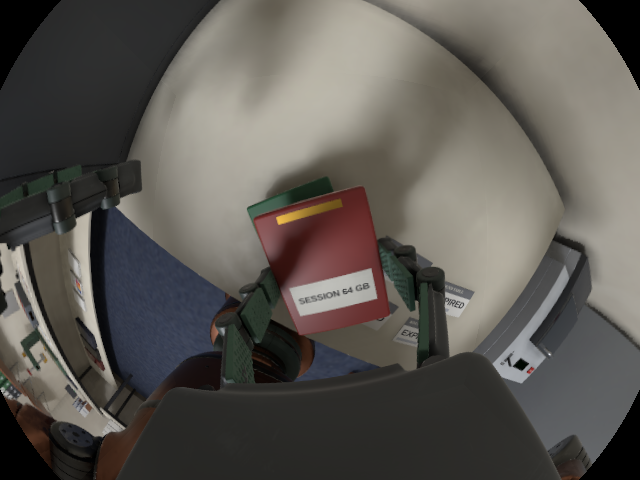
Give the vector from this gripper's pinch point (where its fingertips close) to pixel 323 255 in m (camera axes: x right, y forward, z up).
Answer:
(-0.003, -0.002, 0.015)

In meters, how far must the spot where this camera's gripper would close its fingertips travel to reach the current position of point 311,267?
0.014

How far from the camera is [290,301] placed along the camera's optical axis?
0.587 ft

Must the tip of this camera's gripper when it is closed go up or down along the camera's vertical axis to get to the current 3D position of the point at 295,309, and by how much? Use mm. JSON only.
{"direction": "down", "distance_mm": 35}

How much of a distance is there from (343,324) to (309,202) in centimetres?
11.3

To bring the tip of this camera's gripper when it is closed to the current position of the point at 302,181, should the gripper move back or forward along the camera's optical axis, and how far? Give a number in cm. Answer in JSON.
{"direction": "forward", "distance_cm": 8.2}

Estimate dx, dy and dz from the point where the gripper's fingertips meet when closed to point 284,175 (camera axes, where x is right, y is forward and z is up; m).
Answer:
(-0.049, 0.080, 0.105)

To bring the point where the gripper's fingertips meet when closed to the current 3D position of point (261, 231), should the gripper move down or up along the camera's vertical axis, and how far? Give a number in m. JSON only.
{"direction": "up", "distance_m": 0.034}

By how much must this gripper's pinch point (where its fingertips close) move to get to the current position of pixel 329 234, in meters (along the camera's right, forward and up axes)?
(0.001, -0.007, 0.031)

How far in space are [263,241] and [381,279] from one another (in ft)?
0.332

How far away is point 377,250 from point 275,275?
8.5 cm

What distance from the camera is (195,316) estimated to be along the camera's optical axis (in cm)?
118.1

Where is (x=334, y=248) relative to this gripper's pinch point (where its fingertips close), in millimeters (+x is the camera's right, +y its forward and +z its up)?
(5, -4, 21)

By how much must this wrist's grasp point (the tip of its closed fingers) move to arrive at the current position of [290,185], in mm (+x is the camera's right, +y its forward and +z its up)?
(-42, 84, 93)

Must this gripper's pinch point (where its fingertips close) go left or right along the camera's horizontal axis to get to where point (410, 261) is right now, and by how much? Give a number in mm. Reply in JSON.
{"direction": "right", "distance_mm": 50}

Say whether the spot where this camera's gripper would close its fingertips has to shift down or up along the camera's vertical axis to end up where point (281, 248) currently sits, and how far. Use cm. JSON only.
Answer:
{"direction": "up", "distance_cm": 2.0}

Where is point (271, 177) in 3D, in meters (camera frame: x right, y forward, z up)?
(-0.060, 0.249, 0.077)

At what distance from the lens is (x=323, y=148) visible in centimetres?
23.8

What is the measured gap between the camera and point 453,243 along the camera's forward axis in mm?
266

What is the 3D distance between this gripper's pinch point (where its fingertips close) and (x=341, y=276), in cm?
1.2
